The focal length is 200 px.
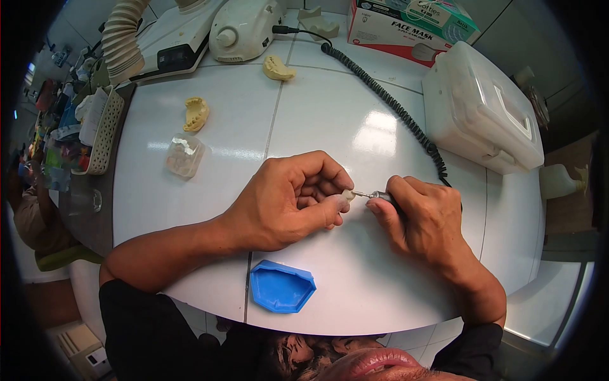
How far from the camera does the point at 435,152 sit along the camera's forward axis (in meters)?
0.249

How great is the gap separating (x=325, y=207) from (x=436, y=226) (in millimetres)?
119

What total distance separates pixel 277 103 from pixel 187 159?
0.500 feet

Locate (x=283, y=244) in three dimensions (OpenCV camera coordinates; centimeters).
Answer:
(-2.2, 5.6, 17.6)

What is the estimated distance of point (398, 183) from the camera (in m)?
0.197

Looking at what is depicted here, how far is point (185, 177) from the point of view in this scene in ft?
0.769

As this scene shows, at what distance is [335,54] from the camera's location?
26.7 cm

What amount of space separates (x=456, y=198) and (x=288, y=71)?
0.916 feet

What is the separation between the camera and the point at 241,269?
0.230 m

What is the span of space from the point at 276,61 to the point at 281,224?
24.7 centimetres

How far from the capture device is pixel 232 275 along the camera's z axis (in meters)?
0.228

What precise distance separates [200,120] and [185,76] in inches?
4.93

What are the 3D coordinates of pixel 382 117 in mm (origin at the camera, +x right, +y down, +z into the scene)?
(113, -99, 263)

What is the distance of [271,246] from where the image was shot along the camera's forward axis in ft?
0.571

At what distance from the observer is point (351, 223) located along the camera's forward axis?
0.236m

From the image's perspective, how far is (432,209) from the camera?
166 millimetres

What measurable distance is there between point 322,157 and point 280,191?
0.053 metres

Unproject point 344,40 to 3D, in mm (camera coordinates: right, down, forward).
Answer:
(70, -265, 284)
